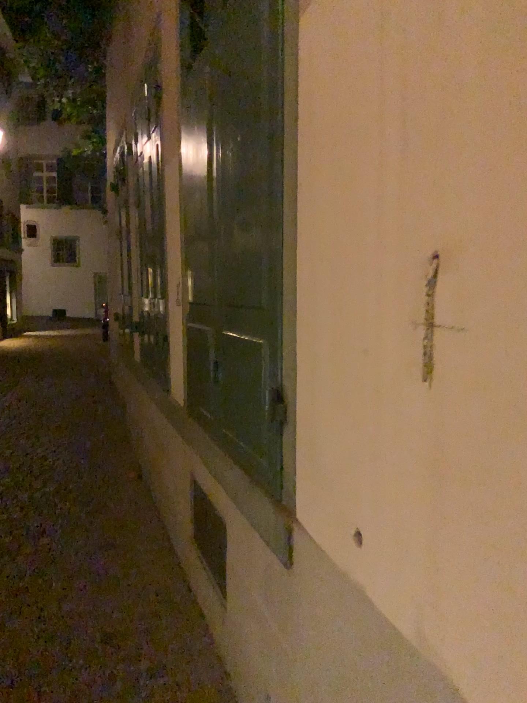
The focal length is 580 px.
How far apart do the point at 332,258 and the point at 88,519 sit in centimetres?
308

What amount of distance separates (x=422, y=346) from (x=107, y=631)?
2240 millimetres

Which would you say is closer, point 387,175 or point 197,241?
point 387,175

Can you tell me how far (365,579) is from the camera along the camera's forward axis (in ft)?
3.96

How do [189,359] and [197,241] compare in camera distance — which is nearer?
[197,241]

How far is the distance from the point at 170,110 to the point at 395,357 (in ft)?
7.59

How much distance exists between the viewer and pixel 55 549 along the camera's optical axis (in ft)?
11.0

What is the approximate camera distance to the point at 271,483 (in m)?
1.78

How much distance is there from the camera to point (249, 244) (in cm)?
194

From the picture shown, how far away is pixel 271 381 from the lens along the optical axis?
1747mm

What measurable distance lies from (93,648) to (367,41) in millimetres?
2464

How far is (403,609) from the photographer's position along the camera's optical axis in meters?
1.06

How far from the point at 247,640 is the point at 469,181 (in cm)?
180

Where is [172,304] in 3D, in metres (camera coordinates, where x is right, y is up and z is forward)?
(-0.45, 0.20, 2.93)

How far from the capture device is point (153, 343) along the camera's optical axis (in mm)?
4504

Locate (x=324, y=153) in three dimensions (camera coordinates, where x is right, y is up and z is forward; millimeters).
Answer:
(143, 443, 1361)

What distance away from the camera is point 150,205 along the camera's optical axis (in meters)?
4.40

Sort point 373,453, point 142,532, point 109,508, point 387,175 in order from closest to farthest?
1. point 387,175
2. point 373,453
3. point 142,532
4. point 109,508

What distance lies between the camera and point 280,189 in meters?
1.67

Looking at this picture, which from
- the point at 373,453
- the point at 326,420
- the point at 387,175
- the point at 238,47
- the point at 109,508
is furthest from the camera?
the point at 109,508

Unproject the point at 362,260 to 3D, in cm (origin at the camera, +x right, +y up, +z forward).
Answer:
(20, 17, 117)

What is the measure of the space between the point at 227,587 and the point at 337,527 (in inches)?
45.5
